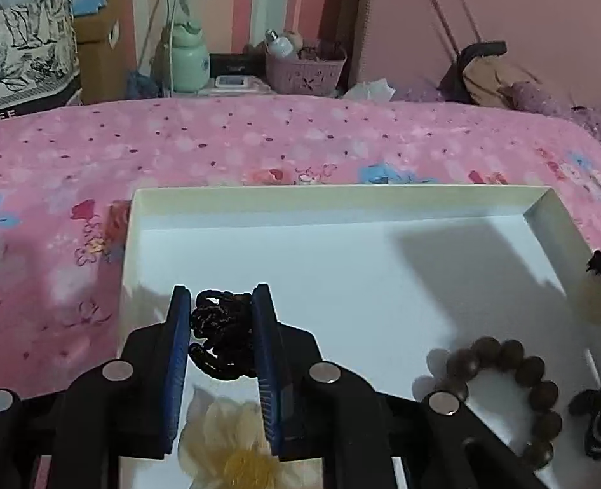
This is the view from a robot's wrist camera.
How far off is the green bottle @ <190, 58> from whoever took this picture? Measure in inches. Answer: 31.1 inches
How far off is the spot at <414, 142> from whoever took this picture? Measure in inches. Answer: 12.9 inches
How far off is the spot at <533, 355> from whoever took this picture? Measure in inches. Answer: 8.5 inches
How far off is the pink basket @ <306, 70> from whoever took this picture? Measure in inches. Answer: 33.5 inches
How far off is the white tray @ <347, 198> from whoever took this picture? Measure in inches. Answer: 9.2 inches
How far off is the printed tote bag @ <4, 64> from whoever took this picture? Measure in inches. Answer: 14.3 inches
